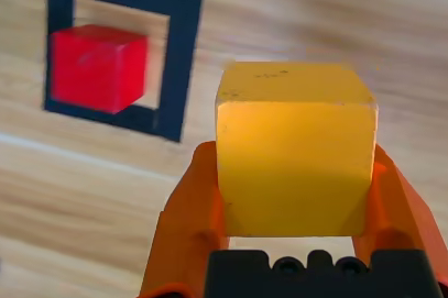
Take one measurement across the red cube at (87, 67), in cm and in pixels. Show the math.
True size ≈ 5.5 cm
Opposite edges: (52, 63), (146, 74)
Size in the image = √((146 - 52)² + (74 - 63)²) = 95 px
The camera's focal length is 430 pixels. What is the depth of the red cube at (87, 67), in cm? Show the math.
Distance = focal length · true size / size in the image = 430 · 5.5 / 95 = 24.9 cm
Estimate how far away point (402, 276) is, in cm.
7.7
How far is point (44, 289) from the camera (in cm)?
35.8
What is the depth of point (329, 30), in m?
0.258
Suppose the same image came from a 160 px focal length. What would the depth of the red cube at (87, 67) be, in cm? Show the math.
Distance = focal length · true size / size in the image = 160 · 5.5 / 95 = 9.3 cm
